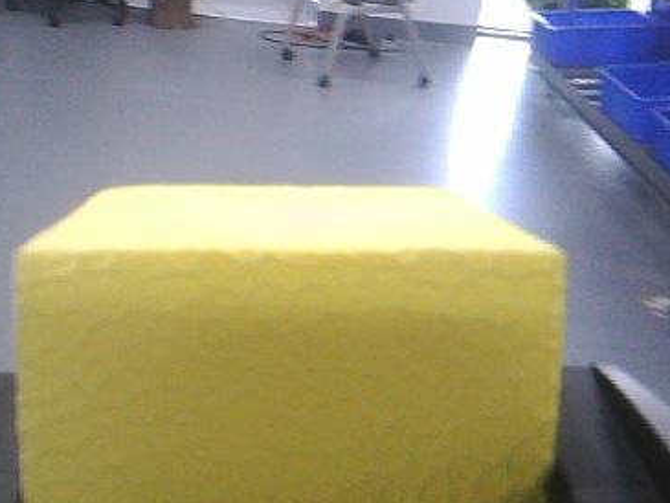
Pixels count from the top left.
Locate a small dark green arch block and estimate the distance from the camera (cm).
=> not in this picture
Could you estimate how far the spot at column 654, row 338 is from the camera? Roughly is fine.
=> about 232 centimeters
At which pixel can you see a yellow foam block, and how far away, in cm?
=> column 289, row 360, 8 centimeters
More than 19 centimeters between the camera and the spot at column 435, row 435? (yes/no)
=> no
